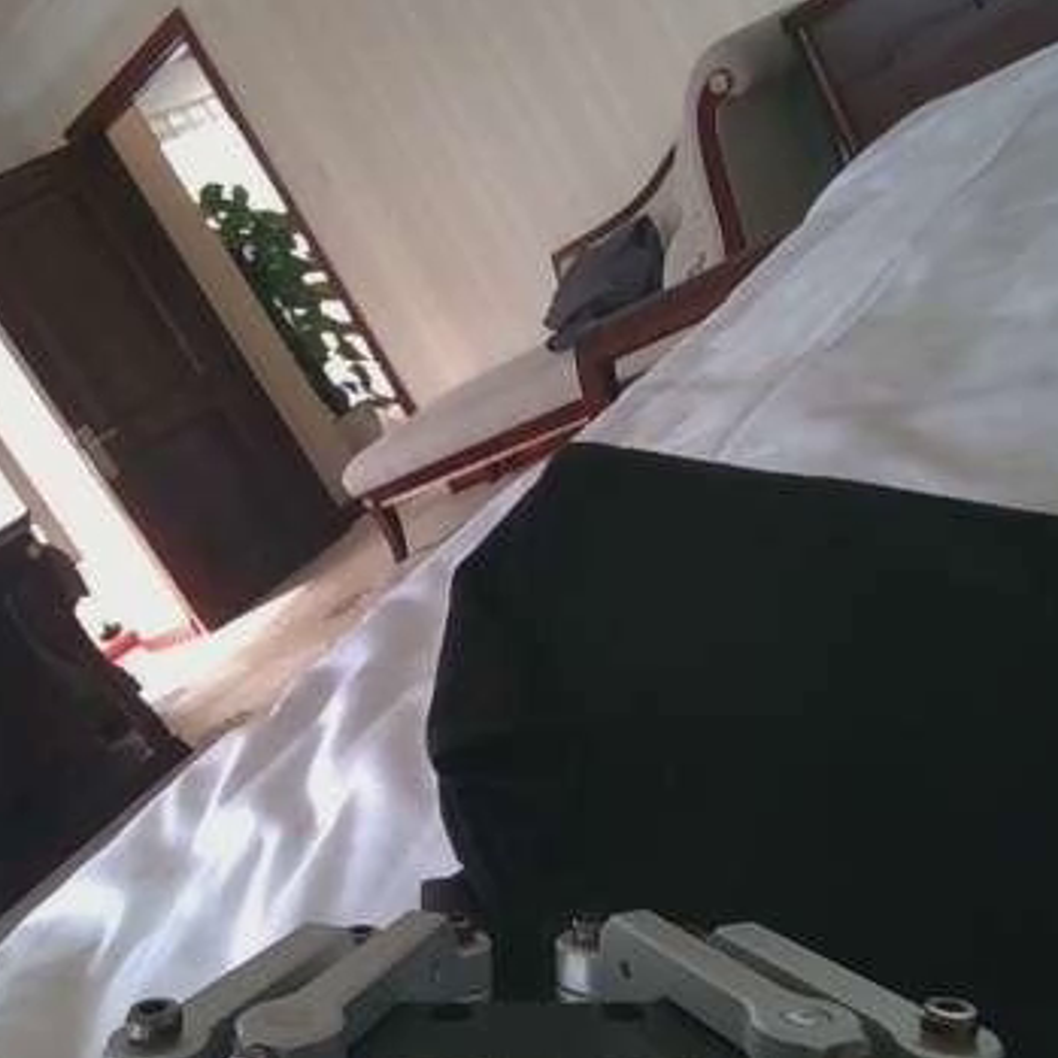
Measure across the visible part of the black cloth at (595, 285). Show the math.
Actual span ≈ 40.7 cm
Opposite edges: (543, 321), (661, 242)
Span in the image = √((661 − 543)² + (321 − 242)²) = 142 px
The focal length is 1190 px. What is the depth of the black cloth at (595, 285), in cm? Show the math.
Distance = focal length × actual span ÷ span in the image = 1190 × 40.7 ÷ 142 = 341.1 cm
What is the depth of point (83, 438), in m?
4.621
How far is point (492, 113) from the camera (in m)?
3.850
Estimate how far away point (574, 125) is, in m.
3.727
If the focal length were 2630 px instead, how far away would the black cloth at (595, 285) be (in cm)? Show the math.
Distance = focal length × actual span ÷ span in the image = 2630 × 40.7 ÷ 142 = 753.8 cm
